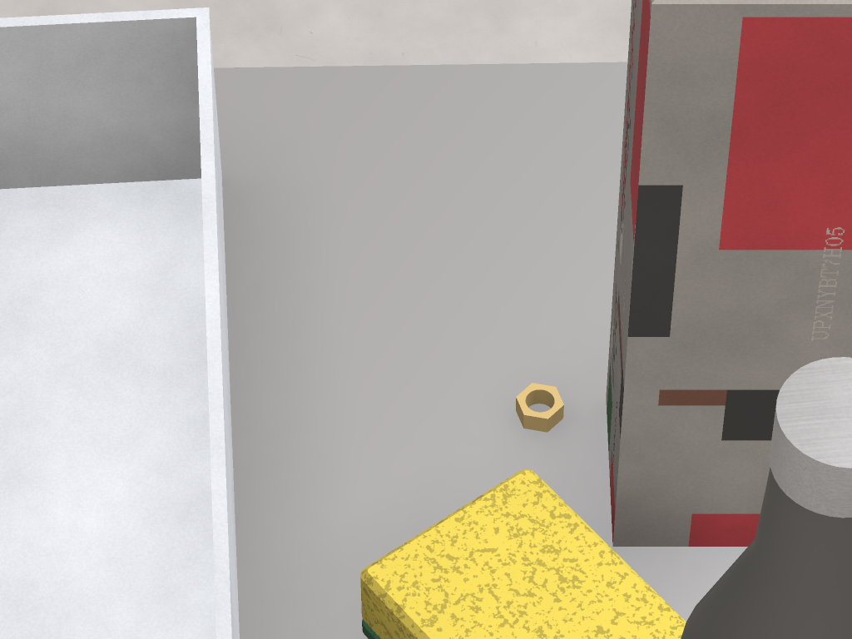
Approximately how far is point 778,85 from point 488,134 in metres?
0.265

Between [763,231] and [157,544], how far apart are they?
8.47 inches

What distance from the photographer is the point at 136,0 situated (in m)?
2.179

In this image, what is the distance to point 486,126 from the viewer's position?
40.56 inches

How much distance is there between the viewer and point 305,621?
90.1cm

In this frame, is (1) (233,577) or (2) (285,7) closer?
(1) (233,577)

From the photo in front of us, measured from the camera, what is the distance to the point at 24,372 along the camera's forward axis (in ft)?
3.143

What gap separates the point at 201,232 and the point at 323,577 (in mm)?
140

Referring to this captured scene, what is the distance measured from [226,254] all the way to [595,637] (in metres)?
0.204

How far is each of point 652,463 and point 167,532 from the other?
14.6 cm

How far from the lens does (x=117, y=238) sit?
994mm

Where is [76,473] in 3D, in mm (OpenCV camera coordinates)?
(-104, 46, 932)

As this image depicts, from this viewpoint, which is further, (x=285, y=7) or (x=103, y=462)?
(x=285, y=7)

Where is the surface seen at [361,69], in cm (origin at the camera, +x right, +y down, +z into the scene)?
(-2.2, -8.4, 104.8)

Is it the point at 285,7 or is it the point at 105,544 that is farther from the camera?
the point at 285,7

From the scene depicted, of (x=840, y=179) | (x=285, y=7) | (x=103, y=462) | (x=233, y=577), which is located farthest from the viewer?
(x=285, y=7)

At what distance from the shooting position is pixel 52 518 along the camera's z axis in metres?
0.922

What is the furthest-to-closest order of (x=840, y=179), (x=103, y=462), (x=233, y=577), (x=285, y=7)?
(x=285, y=7) > (x=103, y=462) > (x=233, y=577) > (x=840, y=179)

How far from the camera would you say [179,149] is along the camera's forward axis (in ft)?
3.281

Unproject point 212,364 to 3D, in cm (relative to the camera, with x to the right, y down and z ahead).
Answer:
(-5.9, 1.3, 86.6)

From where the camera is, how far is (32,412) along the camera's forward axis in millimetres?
948

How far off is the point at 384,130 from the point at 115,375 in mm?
135

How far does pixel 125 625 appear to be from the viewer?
897mm
